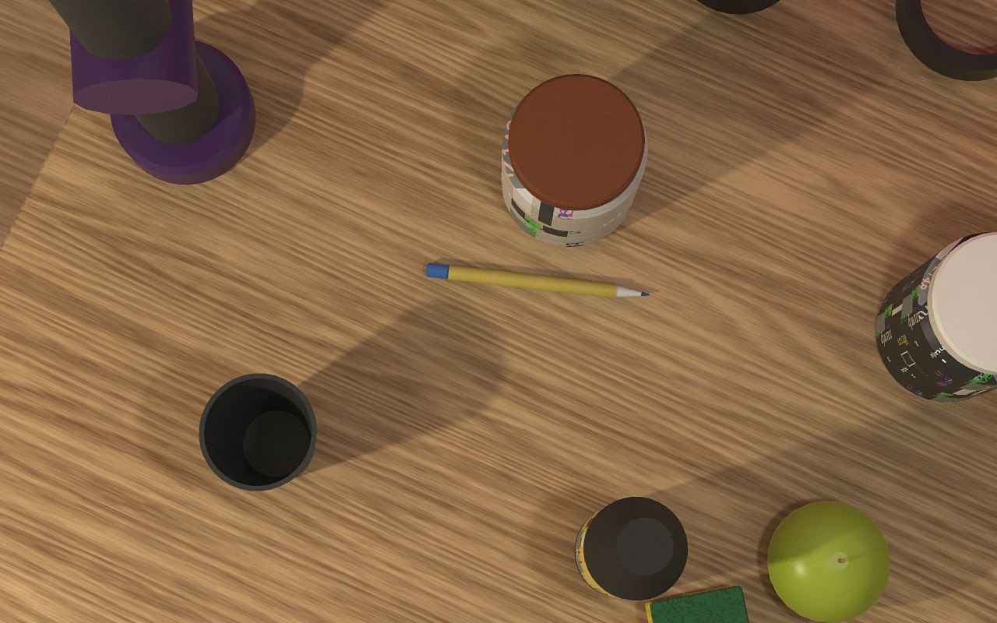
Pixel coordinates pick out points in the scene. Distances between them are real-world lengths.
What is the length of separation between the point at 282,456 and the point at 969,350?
42.0 cm

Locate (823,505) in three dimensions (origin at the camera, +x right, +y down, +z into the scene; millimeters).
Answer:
(195, 116, 1034)

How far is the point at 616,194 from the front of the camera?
1.00 meters

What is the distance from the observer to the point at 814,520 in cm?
102.4

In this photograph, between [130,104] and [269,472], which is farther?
[269,472]

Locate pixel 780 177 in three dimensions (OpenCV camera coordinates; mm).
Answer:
(182, -87, 1115)

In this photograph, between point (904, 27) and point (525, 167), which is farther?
point (904, 27)

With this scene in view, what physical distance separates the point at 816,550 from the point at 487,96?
35.7 centimetres

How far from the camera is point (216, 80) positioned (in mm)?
1087

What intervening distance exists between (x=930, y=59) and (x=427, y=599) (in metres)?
0.47

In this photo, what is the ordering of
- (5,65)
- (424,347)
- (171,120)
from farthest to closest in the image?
(5,65) → (424,347) → (171,120)

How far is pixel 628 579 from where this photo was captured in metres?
0.93

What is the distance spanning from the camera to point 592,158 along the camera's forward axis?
1001 mm

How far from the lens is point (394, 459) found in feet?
3.56

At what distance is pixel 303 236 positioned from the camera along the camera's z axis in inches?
43.59

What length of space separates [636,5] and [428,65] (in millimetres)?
142

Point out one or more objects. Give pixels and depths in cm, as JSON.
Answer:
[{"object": "bottle", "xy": [632, 549], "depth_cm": 90.5}, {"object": "jar", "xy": [572, 160], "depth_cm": 100.1}]

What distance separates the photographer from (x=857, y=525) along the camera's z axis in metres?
1.02
